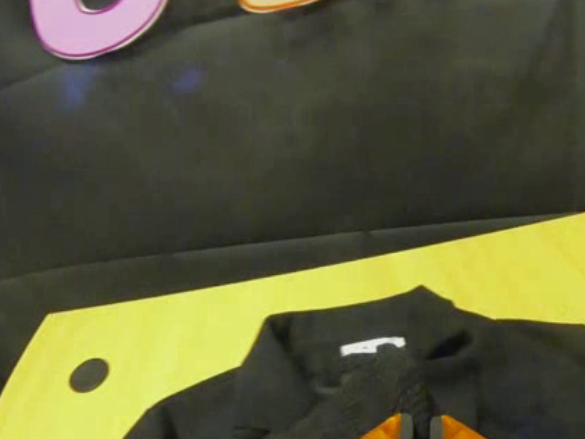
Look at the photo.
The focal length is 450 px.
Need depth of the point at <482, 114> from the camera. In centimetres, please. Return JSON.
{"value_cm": 48.6}
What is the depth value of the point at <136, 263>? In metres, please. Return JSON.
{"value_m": 0.658}
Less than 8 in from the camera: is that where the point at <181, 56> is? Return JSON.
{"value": false}
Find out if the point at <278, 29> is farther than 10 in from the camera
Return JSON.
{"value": true}
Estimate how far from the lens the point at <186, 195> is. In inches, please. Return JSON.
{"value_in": 23.5}
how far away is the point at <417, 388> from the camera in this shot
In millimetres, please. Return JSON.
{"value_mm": 254}
